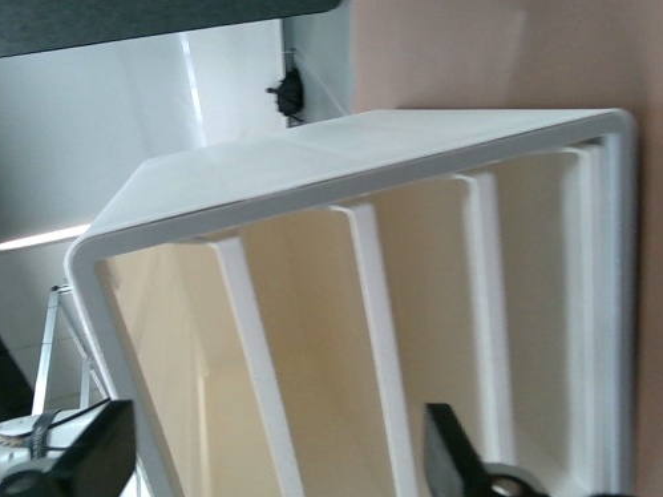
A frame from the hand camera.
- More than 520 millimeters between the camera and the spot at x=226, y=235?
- no
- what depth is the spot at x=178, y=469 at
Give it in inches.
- 10.6 inches
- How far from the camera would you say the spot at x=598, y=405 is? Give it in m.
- 0.334 meters
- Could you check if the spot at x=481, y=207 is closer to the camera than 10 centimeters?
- no
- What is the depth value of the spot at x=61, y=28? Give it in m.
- 2.339 meters
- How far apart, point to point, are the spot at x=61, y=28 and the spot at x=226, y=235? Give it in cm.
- 264.4 centimeters
